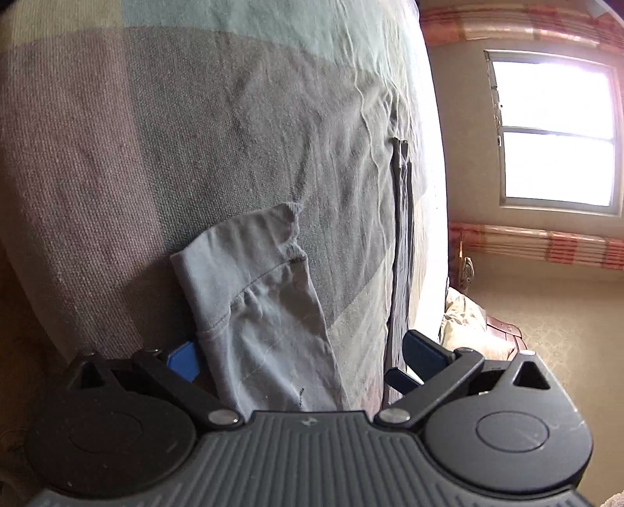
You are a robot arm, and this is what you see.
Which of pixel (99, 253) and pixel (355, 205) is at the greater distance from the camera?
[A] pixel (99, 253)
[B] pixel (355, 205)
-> B
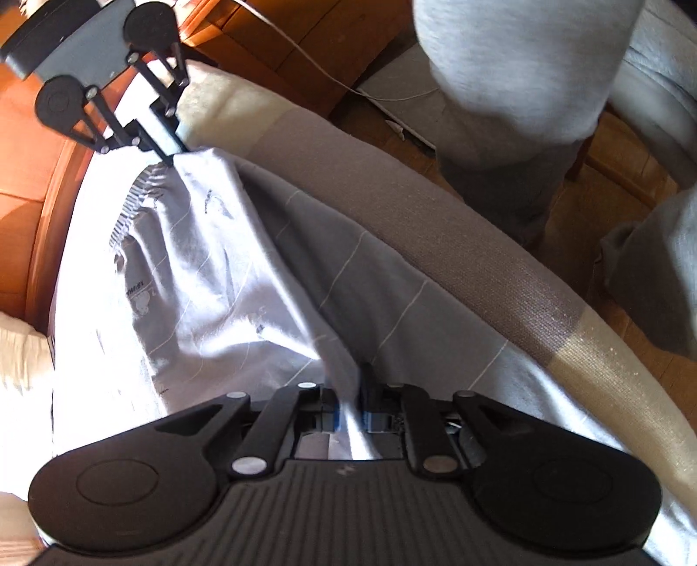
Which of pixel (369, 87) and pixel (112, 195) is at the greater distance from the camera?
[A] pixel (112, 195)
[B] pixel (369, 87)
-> B
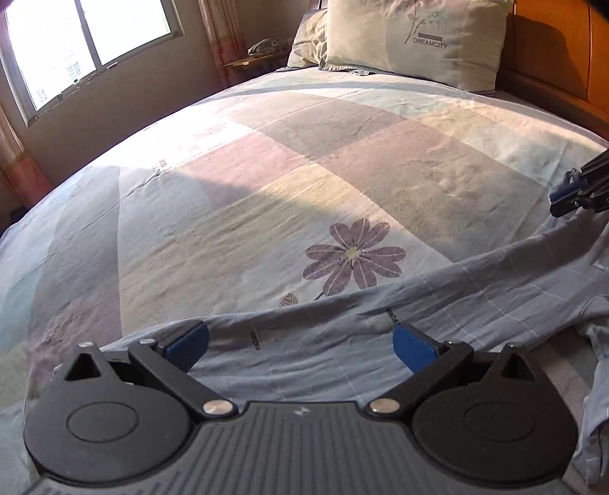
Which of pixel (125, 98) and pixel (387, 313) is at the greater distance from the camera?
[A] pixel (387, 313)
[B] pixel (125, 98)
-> B
